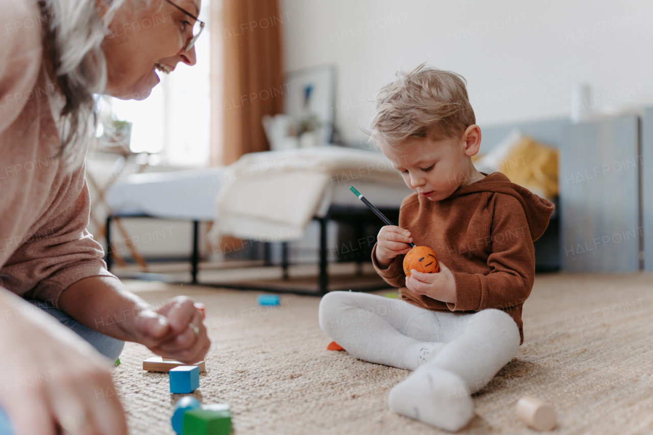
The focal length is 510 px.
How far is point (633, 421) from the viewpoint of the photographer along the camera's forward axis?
1.95 feet

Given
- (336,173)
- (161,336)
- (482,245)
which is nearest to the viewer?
(161,336)

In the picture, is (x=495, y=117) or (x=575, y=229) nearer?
(x=575, y=229)

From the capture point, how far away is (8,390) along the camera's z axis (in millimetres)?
365

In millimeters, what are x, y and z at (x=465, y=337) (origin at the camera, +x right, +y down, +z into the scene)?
(194, 168, 713)

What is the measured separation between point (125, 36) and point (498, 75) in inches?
125

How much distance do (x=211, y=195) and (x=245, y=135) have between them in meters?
2.16

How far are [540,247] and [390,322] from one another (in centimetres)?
236

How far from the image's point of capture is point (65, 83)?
51 centimetres

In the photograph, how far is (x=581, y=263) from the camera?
2.81 meters

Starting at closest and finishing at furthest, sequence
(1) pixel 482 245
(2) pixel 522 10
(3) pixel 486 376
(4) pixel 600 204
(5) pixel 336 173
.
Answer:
(3) pixel 486 376
(1) pixel 482 245
(5) pixel 336 173
(4) pixel 600 204
(2) pixel 522 10

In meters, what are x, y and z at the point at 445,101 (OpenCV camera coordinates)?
(0.19, -0.19, 0.83)

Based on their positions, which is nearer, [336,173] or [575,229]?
[336,173]

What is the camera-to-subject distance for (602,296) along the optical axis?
1770mm

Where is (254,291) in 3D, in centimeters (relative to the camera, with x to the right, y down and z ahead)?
(-29, 30, 207)

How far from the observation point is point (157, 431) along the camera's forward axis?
0.57 m

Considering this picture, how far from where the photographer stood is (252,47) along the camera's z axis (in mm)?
4242

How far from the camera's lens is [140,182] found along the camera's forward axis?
2510mm

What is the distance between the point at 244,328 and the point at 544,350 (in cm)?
68

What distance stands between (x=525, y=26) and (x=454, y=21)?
0.51 meters

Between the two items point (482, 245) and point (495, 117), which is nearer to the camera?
point (482, 245)

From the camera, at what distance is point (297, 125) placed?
4.16m

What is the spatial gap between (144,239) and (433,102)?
10.8 ft
